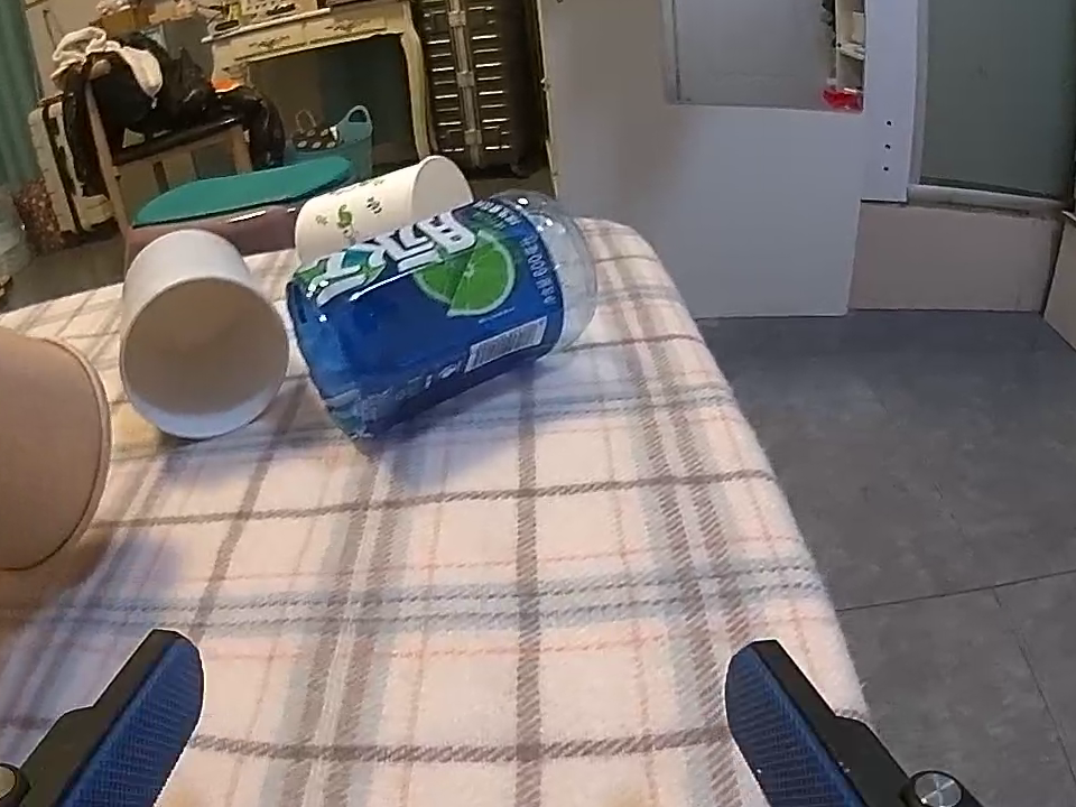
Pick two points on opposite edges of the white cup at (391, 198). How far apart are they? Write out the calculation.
True size ≈ 9.6 cm
Edges: (294, 236), (461, 172)
Size in pixels = √((461 − 294)² + (236 − 172)²) = 179 px
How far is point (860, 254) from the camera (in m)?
1.238
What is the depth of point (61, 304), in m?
0.459
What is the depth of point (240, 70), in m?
2.143
